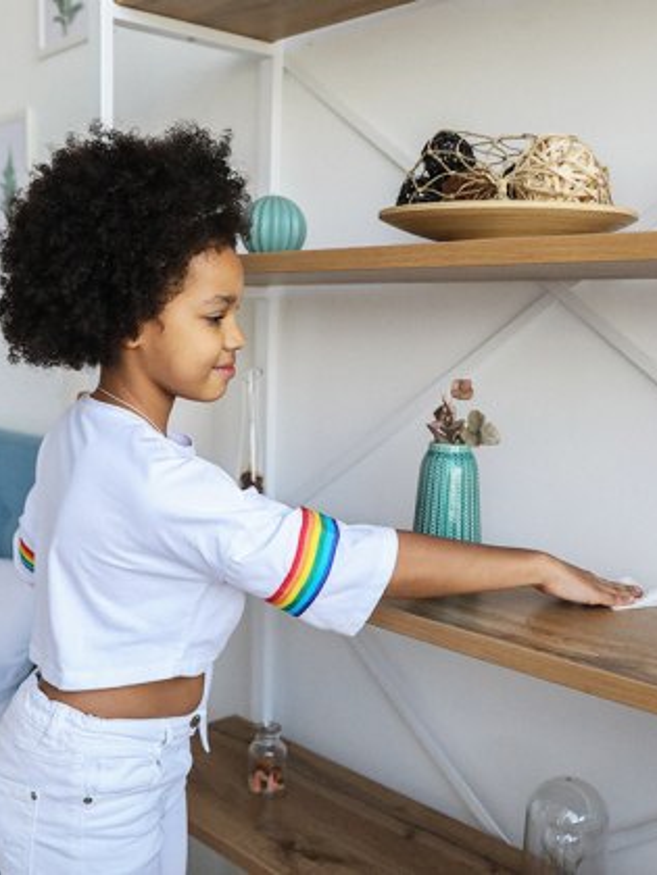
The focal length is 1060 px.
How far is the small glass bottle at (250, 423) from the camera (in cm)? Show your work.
Endpoints: (251, 368), (251, 490)
Physical size ≈ 21.5 cm
Size in pixels = 490 − 368 = 122 px
Distance from the camera = focal length × physical size / size in pixels = 1060 × 21.5 / 122 = 186.8 cm
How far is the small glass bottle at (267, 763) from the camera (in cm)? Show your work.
Endpoints: (269, 722), (268, 795)
Physical size ≈ 12.4 cm
Size in pixels = √((269 − 268)² + (795 − 722)²) = 73 px
Distance from the camera = focal length × physical size / size in pixels = 1060 × 12.4 / 73 = 180.1 cm
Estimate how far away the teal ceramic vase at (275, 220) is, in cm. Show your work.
Endpoints: (248, 224), (307, 224)
Physical size ≈ 9.3 cm
Size in pixels = 307 − 248 = 59 px
Distance from the camera = focal length × physical size / size in pixels = 1060 × 9.3 / 59 = 167.1 cm
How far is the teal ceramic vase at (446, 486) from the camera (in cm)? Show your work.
Endpoints: (446, 442), (446, 538)
Physical size ≈ 13.4 cm
Size in pixels = 538 − 442 = 96 px
Distance from the camera = focal length × physical size / size in pixels = 1060 × 13.4 / 96 = 148.0 cm
